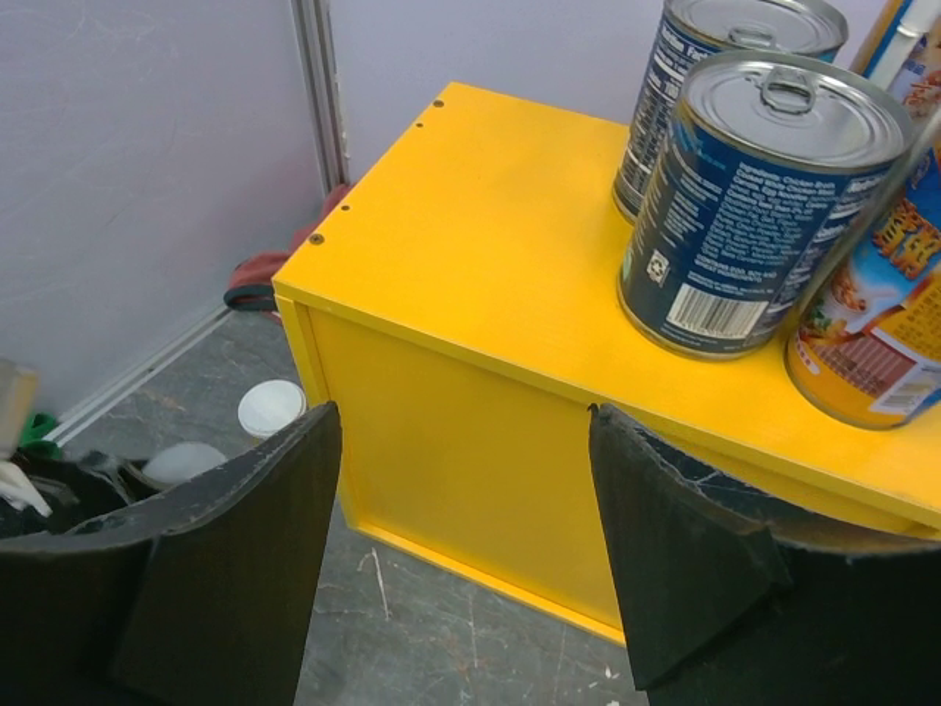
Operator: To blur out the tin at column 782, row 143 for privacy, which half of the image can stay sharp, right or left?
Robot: left
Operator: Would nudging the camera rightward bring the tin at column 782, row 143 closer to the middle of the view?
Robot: yes
